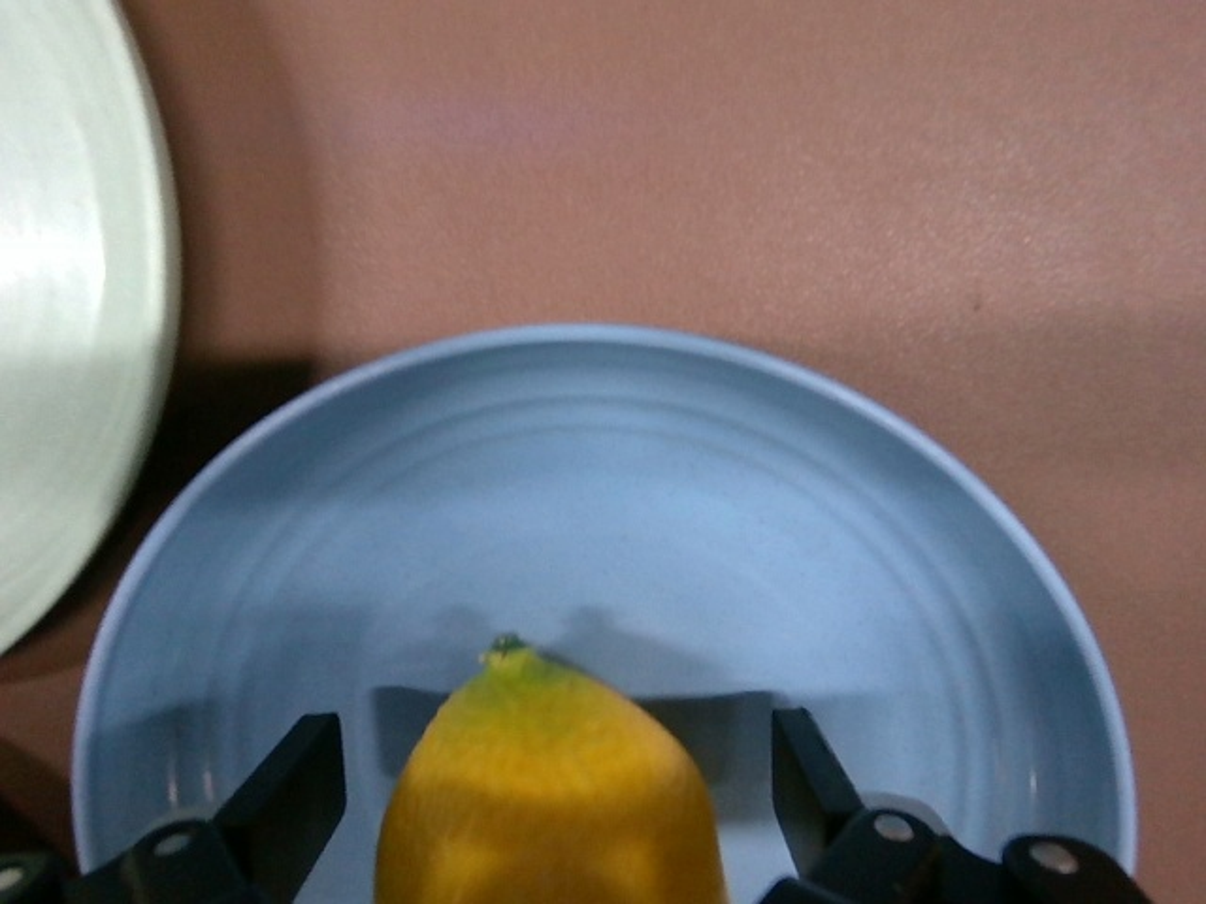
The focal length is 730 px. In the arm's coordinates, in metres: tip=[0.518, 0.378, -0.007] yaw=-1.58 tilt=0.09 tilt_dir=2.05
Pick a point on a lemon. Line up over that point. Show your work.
Lemon: at (551, 782)
Going straight down, the gripper lands at: (559, 720)
Offset right in the picture ≈ 0.006 m
Offset up in the picture ≈ 0.016 m, after correcting for the viewing angle (in raw pixels, the point is below the landing spot)
Picture right, in the arm's axes = (cos(yaw), sin(yaw)) = (cos(-1.58), sin(-1.58)) = (-0.009, -1.000)
Picture up, in the arm's axes = (-sin(yaw), cos(yaw)) = (1.000, -0.009)
Move = offset right × picture right + offset up × picture up = 0.006 × (-0.009, -1.000) + 0.016 × (1.000, -0.009) = (0.016, -0.006) m
Goal = tip + move = (0.518, 0.378) + (0.016, -0.006) = (0.534, 0.372) m
Distance to move = √(0.016² + (-0.006)²) = 0.017 m
Lined up to begin with (within 0.02 m)? 0.017 < 0.02, so yes
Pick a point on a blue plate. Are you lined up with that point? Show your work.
Blue plate: at (756, 507)
Going straight down, the gripper lands at: (559, 720)
Offset right in the picture ≈ 0.042 m
Offset up in the picture ≈ 0.051 m
Picture right, in the arm's axes = (cos(yaw), sin(yaw)) = (cos(-1.58), sin(-1.58)) = (-0.009, -1.000)
Picture up, in the arm's axes = (-sin(yaw), cos(yaw)) = (1.000, -0.009)
Move = offset right × picture right + offset up × picture up = 0.042 × (-0.009, -1.000) + 0.051 × (1.000, -0.009) = (0.051, -0.042) m
Goal = tip + move = (0.518, 0.378) + (0.051, -0.042) = (0.569, 0.336) m
Distance to move = √(0.051² + (-0.042)²) = 0.066 m
Lined up (within 0.02 m)? 0.066 ≥ 0.02, so no
